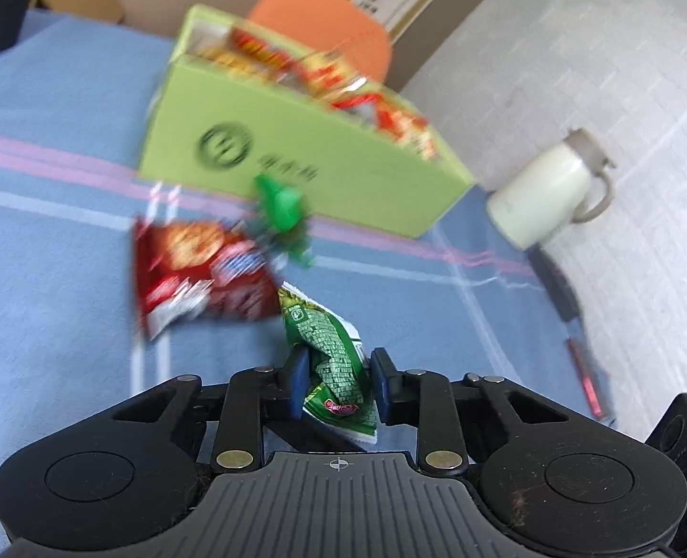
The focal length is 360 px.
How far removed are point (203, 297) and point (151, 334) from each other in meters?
0.032

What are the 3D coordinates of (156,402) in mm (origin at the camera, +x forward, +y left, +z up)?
(81, 50, -33)

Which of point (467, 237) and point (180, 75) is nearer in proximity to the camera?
point (180, 75)

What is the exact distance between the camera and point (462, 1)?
85.0 cm

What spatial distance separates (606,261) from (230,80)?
27.33 inches

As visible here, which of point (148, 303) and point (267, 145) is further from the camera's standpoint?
point (267, 145)

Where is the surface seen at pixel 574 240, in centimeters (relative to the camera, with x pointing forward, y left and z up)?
(61.3, -47.4, 7.8)

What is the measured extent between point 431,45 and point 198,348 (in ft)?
4.021

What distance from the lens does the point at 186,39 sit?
0.186 metres

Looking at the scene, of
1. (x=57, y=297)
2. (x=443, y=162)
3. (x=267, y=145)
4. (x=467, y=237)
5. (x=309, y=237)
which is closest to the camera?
(x=57, y=297)

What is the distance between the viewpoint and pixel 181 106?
176 millimetres

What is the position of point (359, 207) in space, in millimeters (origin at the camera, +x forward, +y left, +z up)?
(303, -14, 62)

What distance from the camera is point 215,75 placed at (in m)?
0.167

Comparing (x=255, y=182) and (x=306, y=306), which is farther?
(x=255, y=182)

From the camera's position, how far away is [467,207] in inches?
22.87

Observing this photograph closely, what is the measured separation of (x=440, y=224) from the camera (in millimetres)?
453

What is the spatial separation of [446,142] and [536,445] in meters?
1.002

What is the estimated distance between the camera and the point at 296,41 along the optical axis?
0.614m

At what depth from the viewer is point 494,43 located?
809 millimetres

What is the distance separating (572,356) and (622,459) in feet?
1.835

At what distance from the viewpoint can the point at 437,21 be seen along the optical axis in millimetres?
916

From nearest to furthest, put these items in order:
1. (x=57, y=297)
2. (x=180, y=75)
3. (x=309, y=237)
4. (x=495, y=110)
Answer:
(x=57, y=297) < (x=180, y=75) < (x=309, y=237) < (x=495, y=110)

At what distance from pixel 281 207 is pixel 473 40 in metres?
1.061
